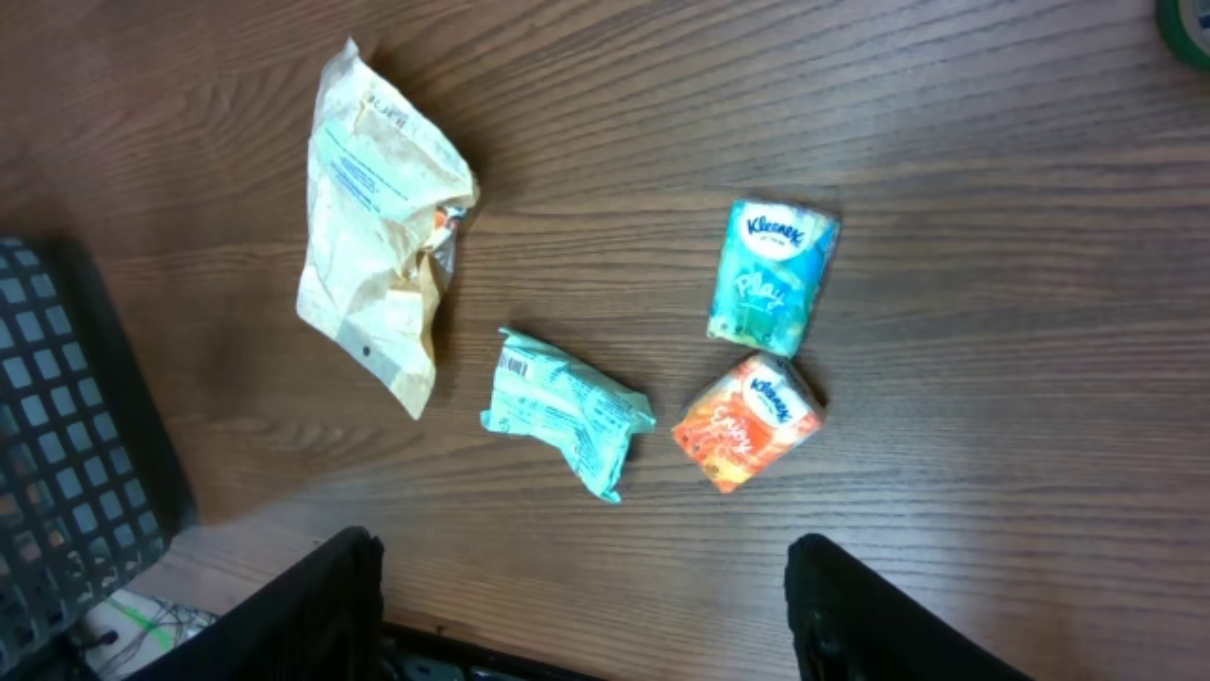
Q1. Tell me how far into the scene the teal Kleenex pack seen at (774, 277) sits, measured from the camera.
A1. ~30.9 centimeters.

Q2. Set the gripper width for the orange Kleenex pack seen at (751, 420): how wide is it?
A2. ~5.5 centimeters.

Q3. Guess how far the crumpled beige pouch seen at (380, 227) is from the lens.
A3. ~36.7 centimeters.

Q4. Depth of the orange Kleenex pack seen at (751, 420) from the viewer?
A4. ~33.8 centimeters.

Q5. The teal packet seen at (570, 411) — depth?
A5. ~39.0 centimeters.

